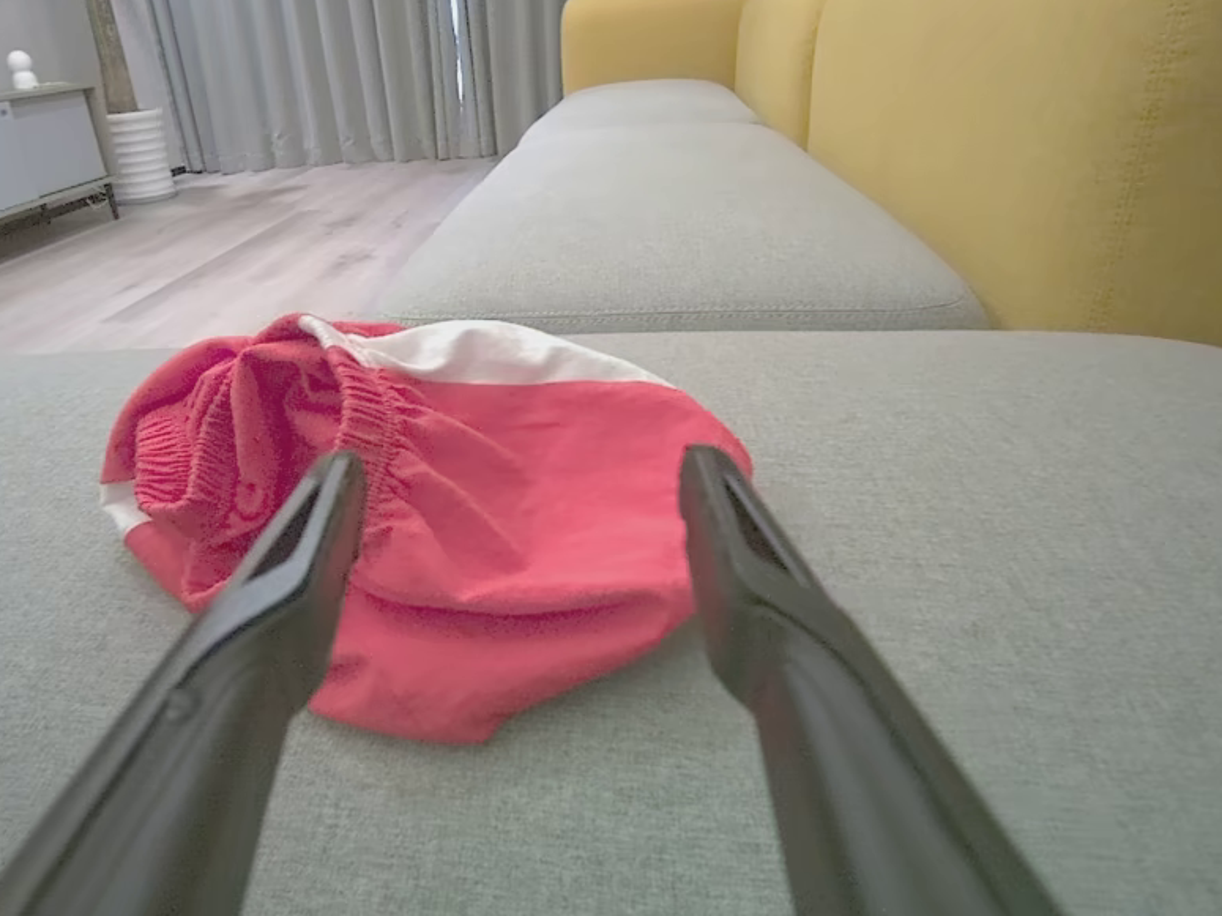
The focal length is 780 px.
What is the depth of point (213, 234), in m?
2.609
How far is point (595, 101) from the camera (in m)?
2.078
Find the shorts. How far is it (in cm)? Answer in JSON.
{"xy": [480, 476], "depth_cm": 25.1}
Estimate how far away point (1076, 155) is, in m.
0.572
